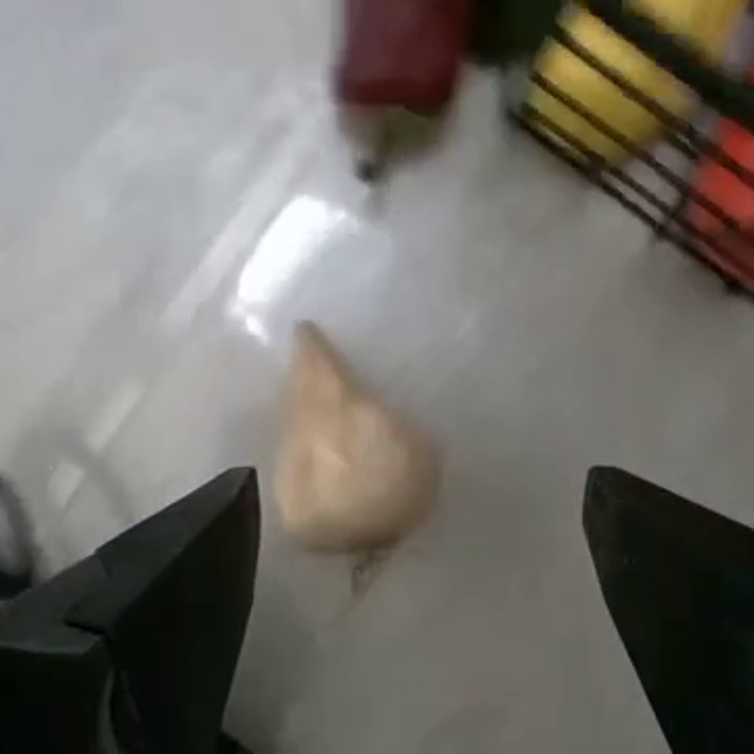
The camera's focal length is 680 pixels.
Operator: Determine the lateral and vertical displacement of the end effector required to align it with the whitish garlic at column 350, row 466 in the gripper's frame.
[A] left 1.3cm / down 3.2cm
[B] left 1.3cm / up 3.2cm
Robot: A
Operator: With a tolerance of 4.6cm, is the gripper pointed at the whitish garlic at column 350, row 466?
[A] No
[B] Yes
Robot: B
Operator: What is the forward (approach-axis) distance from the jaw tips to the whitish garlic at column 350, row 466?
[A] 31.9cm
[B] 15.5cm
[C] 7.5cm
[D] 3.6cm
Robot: C
